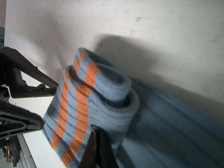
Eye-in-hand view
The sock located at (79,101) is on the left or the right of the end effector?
left
